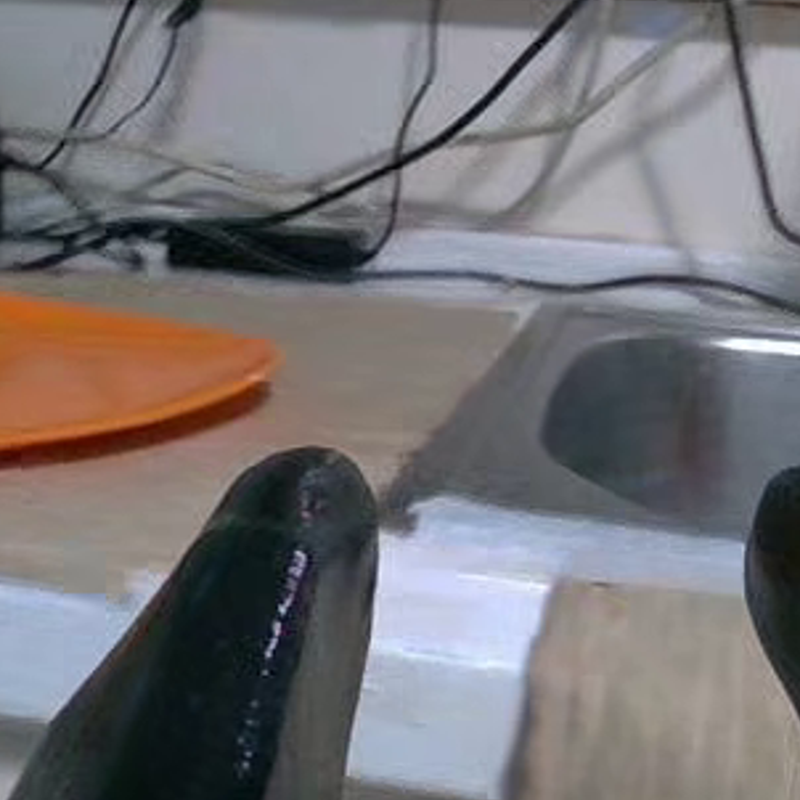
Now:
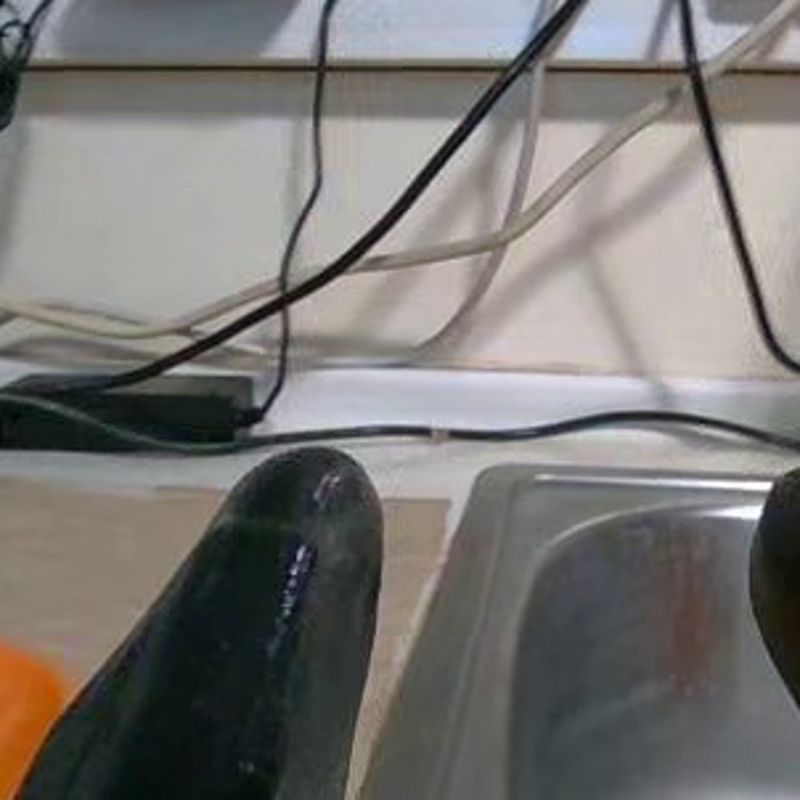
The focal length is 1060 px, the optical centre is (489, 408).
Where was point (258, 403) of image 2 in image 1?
[369, 248]
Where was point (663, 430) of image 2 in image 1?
[687, 291]
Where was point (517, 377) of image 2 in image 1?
[575, 241]
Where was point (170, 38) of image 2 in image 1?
out of view
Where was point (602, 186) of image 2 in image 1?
[653, 90]
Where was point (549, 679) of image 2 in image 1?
[578, 435]
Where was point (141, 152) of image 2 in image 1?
[293, 43]
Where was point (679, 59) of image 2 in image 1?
out of view
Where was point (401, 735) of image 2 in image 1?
[475, 406]
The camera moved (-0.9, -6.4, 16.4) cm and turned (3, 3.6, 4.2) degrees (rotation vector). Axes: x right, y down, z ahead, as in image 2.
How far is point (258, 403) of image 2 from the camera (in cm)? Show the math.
In image 1: (369, 248)
Lens distortion: small
With the camera's turn undone = (369, 248) rotated by (-3, -3.6, -4.2) degrees = (293, 315)
Shift in y = 315 - 403 = -88 px
Pixels from centre = 315 - 408 = -93 px
Depth = (focal length · move down - pixels from centre · move ahead) / shift = (1060 · (-6.4) - (-93) · 16.4) / (-88) = (-6784 - (-1525.2)) / (-88) = -5258.8 / (-88) = 59.8 cm
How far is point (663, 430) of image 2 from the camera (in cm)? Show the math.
In image 1: (687, 291)
Lens distortion: small
With the camera's turn undone = (687, 291) rotated by (-3, -3.6, -4.2) degrees = (611, 336)
Shift in y = 336 - 430 = -94 px
Pixels from centre = 336 - 408 = -72 px
Depth = (focal length · move down - pixels from centre · move ahead) / shift = (1060 · (-6.4) - (-72) · 16.4) / (-94) = (-6784 - (-1180.8)) / (-94) = -5603.2 / (-94) = 59.6 cm
